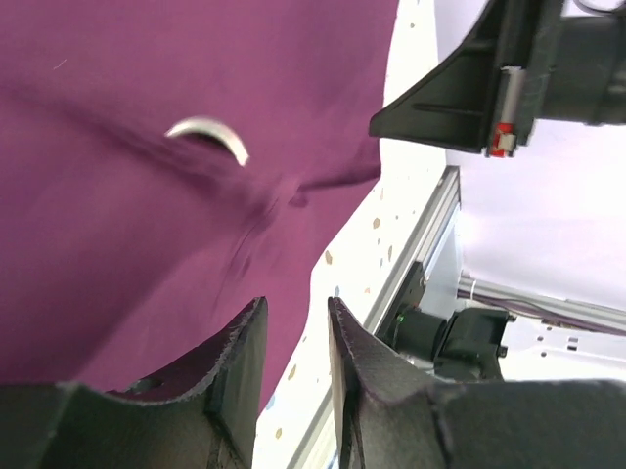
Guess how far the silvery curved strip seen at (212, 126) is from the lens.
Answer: 22.1 cm
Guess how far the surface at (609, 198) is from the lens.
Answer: 54.4 cm
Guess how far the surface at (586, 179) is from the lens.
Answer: 54.2 cm
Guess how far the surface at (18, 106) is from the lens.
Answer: 14.3 cm
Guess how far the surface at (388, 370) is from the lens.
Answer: 7.8 cm
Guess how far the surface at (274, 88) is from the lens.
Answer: 25.4 cm
